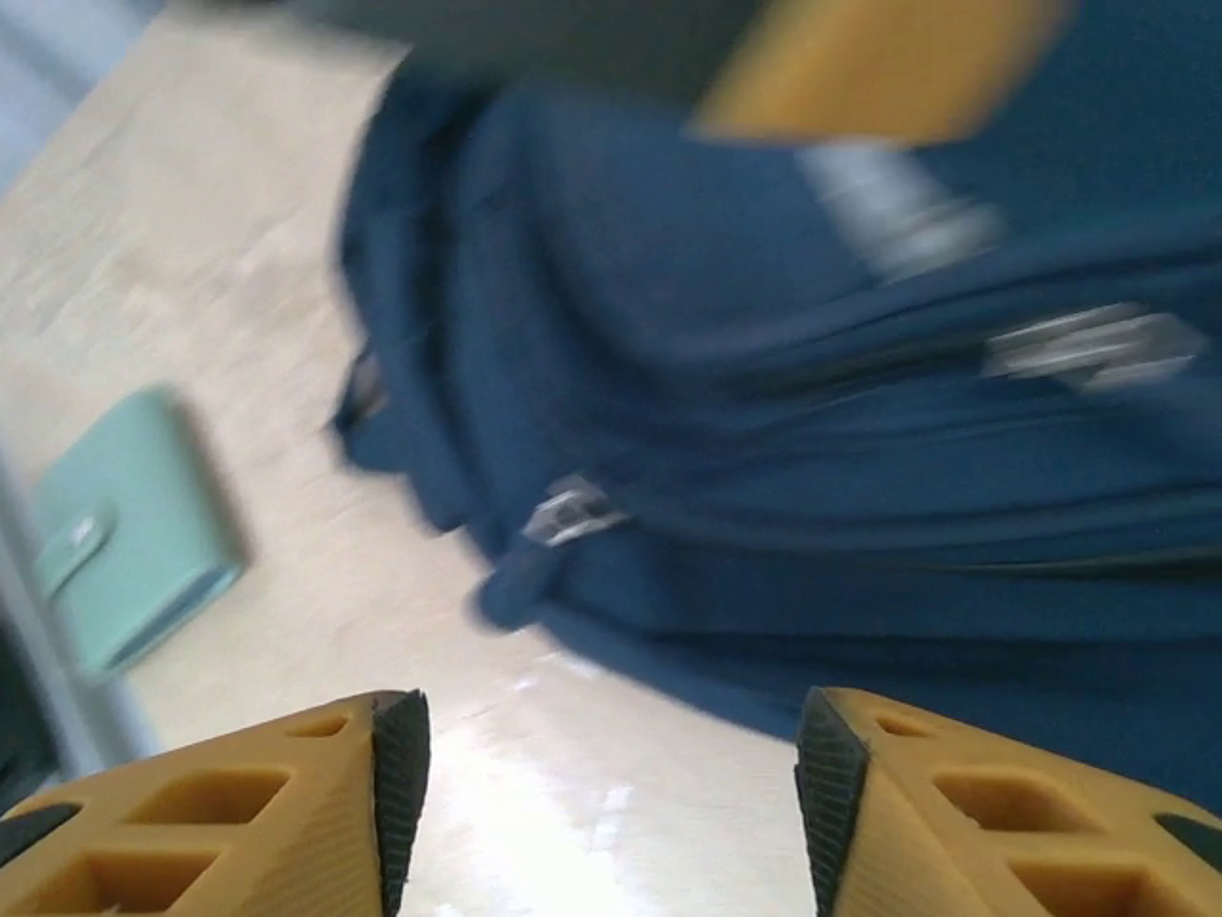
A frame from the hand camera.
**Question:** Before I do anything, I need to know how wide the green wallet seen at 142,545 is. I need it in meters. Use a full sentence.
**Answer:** A gripper closing on the green wallet seen at 142,545 needs an opening of about 0.080 meters.

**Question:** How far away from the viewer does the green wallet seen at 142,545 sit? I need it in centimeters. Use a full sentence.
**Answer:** Along the camera's viewing axis, the green wallet seen at 142,545 is 30.4 centimeters out.

